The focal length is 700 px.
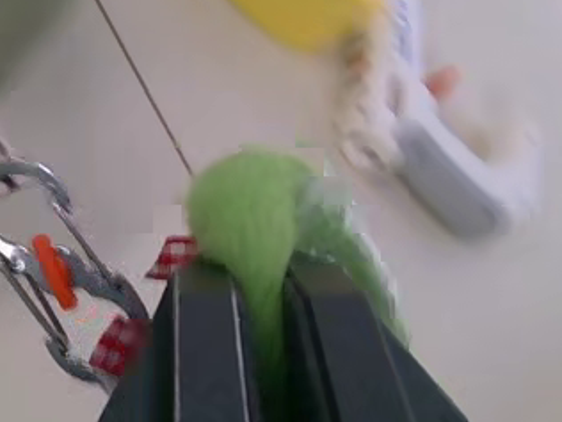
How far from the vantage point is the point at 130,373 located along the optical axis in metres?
0.07

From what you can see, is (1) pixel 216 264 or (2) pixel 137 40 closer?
(1) pixel 216 264

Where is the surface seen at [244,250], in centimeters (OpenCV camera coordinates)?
(-0.4, 0.5, 8.4)

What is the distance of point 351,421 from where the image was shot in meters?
0.06

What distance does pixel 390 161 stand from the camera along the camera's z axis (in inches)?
13.85

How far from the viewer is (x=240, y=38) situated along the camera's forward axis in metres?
0.33

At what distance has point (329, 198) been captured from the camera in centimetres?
10.0

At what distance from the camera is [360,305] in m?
0.07

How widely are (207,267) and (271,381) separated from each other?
0.049 ft

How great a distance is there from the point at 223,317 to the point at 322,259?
0.73 inches

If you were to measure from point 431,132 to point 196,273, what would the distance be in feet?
0.95

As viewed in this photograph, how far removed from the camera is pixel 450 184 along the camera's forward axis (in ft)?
1.21

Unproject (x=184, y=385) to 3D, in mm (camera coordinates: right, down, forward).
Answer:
(-9, 16, 64)

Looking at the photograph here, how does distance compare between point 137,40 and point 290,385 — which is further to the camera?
point 137,40

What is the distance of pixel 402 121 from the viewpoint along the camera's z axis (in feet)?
1.15

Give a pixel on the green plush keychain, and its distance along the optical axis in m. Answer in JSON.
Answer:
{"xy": [276, 225], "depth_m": 0.087}

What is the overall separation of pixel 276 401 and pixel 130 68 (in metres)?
0.23
